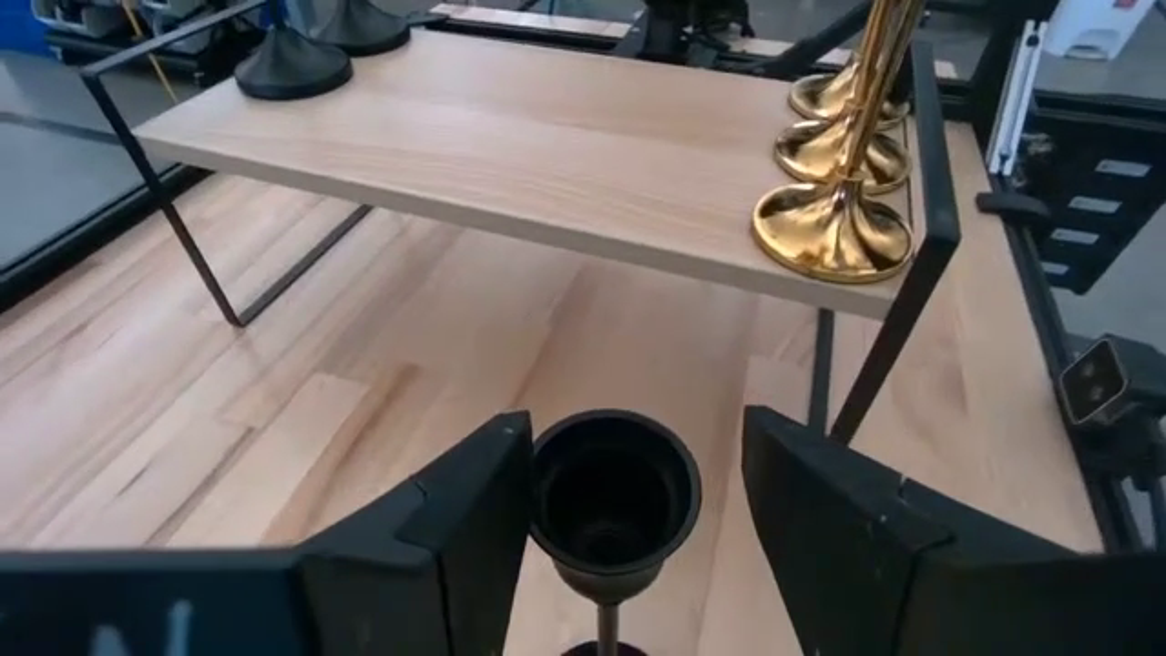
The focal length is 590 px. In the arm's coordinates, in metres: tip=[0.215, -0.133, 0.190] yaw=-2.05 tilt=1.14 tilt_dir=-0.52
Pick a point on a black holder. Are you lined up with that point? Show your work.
Black holder: at (616, 476)
Spot straight below the gripper: (641, 441)
Offset right in the picture: about -0.003 m
Offset up in the picture: about -0.003 m
Picture right, in the arm's axes = (cos(yaw), sin(yaw)) = (cos(-2.05), sin(-2.05)) = (-0.461, -0.887)
Picture up, in the arm's axes = (-sin(yaw), cos(yaw)) = (0.887, -0.461)
Move = offset right * picture right + offset up * picture up = -0.003 * (-0.461, -0.887) + (-0.003) * (0.887, -0.461) = (-0.001, 0.004) m
Goal = tip + move = (0.215, -0.133) + (-0.001, 0.004) = (0.214, -0.129) m
Length of the move = sqrt((-0.001)^2 + 0.004^2) = 0.004 m
Lined up (within 0.02 m)? 0.004 < 0.02, so yes
